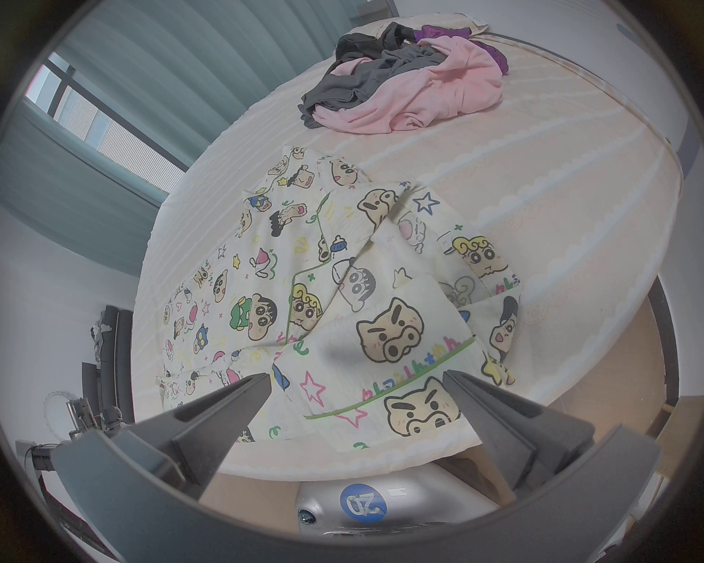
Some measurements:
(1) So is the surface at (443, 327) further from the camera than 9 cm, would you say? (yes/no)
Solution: yes
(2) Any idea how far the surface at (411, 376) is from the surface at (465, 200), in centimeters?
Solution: They're about 17.2 cm apart.
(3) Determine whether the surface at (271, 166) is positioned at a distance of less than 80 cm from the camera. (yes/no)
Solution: yes
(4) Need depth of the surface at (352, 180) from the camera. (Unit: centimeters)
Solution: About 20.1 cm from the camera.
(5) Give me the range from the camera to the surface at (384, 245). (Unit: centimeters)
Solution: Close to 17.3 cm.
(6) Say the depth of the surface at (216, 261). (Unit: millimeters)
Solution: 296 mm.
